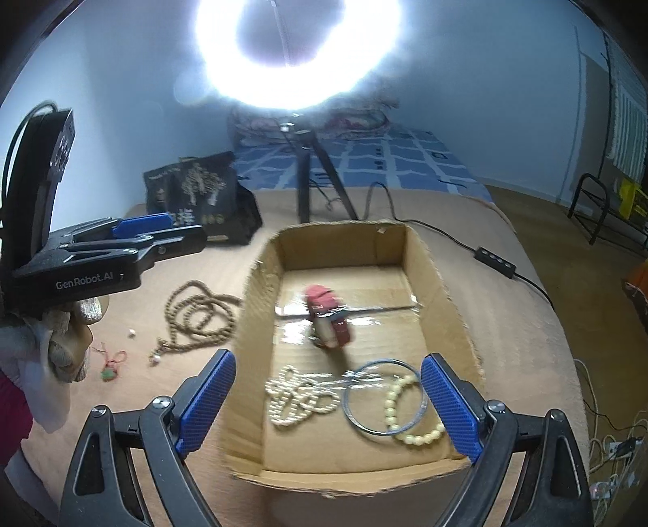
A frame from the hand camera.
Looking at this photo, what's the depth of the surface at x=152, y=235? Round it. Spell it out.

Five inches

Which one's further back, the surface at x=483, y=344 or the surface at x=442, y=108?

The surface at x=442, y=108

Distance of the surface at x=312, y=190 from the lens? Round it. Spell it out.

Twenty-one inches

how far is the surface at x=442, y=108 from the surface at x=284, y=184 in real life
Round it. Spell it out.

Forty-nine inches

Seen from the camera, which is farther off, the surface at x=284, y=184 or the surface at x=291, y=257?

The surface at x=284, y=184

